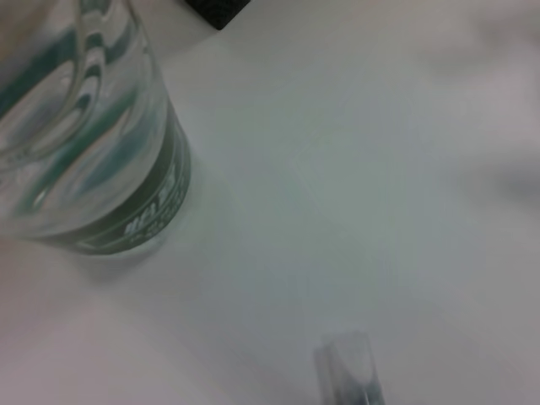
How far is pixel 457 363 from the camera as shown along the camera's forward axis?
196mm

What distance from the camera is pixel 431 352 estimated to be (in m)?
0.196

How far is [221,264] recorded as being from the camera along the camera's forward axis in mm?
201

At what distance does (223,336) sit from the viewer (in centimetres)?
19.6

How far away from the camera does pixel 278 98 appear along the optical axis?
0.213 m

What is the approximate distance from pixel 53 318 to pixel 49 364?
17 mm

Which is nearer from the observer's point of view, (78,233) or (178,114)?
(78,233)

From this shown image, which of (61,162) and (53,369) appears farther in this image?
(53,369)

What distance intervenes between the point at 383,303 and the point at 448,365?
0.107 ft

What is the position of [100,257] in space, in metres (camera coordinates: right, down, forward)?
(-0.063, 0.020, 0.199)

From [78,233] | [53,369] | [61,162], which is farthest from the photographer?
[53,369]

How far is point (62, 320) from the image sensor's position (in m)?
0.196

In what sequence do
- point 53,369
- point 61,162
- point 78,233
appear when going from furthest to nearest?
point 53,369, point 78,233, point 61,162

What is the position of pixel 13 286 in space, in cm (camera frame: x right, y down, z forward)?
(-9.6, 3.1, 19.8)

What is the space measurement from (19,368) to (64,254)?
0.044 meters

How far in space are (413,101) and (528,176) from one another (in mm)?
55

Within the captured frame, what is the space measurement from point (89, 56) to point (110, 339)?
0.130m

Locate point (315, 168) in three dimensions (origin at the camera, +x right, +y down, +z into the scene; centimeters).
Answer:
(2.1, -1.5, 20.8)

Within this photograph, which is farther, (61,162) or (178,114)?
(178,114)

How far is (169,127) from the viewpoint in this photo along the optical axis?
0.448ft

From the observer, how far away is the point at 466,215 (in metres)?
0.206

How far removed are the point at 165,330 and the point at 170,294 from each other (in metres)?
0.014

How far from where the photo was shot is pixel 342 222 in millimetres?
204
